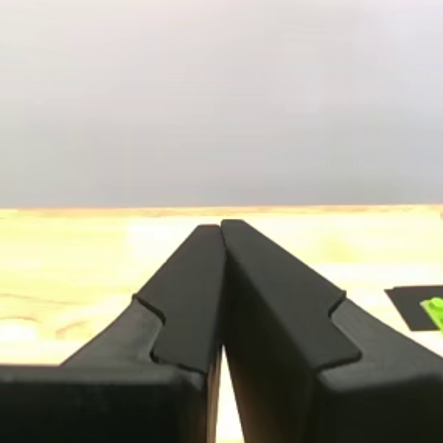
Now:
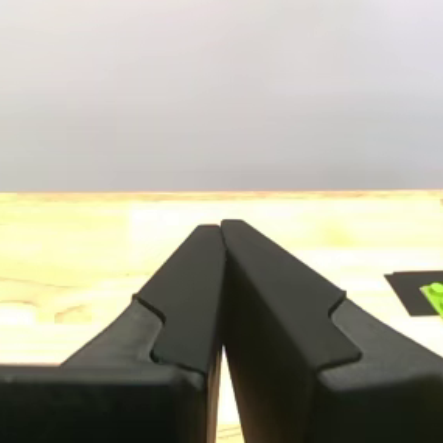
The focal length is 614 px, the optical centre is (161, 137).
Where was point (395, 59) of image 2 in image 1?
[394, 74]
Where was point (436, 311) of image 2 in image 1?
[436, 326]
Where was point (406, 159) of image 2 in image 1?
[406, 173]
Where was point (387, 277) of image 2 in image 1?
[388, 292]
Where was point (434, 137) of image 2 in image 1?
[434, 151]
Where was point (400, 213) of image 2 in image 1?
[400, 228]
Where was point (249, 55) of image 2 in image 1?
[249, 70]
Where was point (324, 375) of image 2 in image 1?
on the gripper
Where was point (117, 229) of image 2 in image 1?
[118, 244]
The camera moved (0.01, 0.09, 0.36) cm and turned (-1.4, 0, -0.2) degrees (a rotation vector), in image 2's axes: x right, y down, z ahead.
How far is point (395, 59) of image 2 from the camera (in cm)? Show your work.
Match in image 1: (394, 74)
Lens distortion: small
With the camera's turn undone = (394, 74) rotated by (1.4, 0, 0.2) degrees = (395, 60)
Parallax in y = 60 - 59 = 1 px, too small to triangulate
Depth ≈ 104.1 cm
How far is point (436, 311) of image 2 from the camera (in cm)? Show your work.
Match in image 1: (436, 326)
Lens distortion: small
With the camera's turn undone = (436, 326) rotated by (1.4, 0, 0.2) degrees = (433, 311)
Parallax in x = 433 - 436 = -3 px, too small to triangulate
Depth ≈ 38.4 cm
